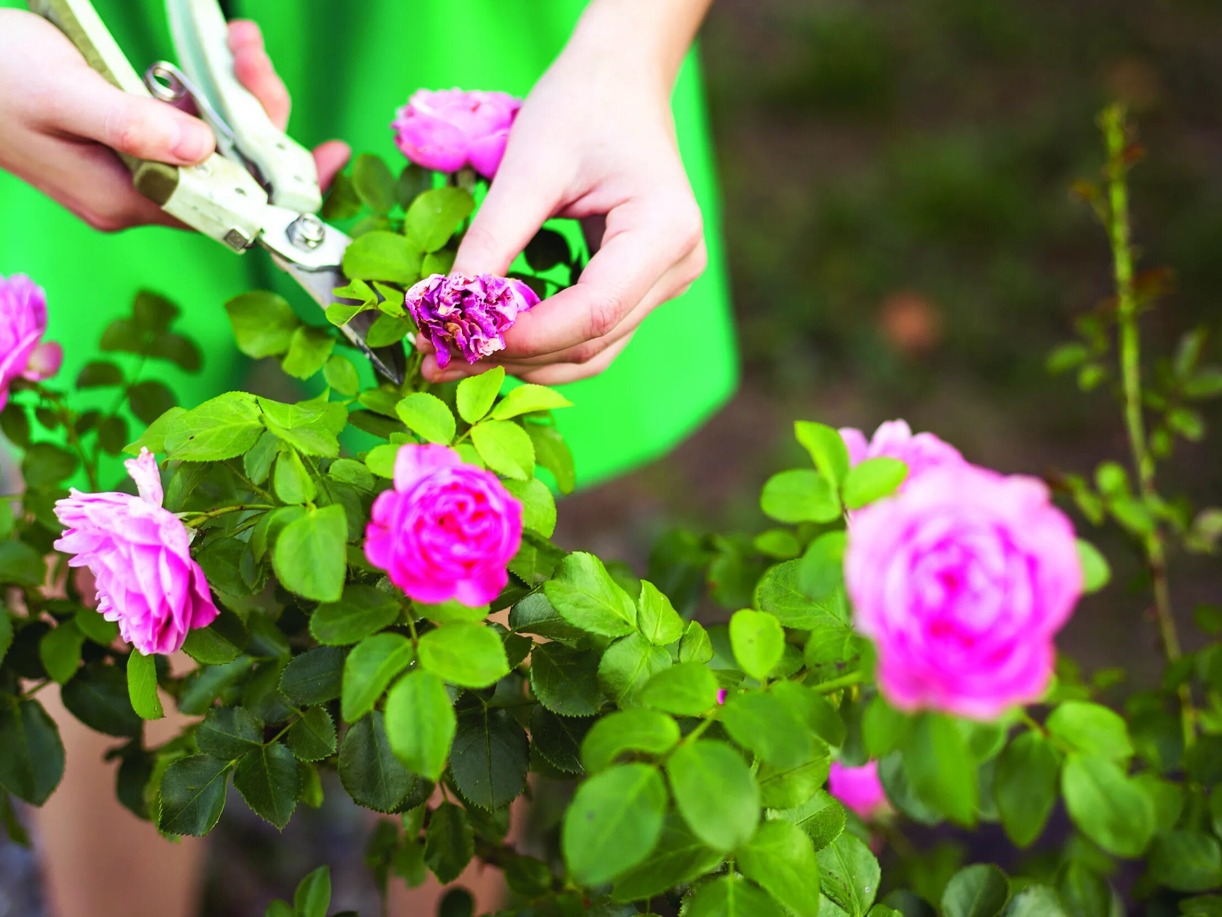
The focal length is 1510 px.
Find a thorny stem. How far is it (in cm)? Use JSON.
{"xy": [1131, 388], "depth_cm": 61.5}
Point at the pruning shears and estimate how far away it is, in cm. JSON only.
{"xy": [239, 124], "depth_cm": 55.3}
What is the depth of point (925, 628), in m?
0.334
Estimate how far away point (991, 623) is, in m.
0.333
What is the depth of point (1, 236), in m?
0.699
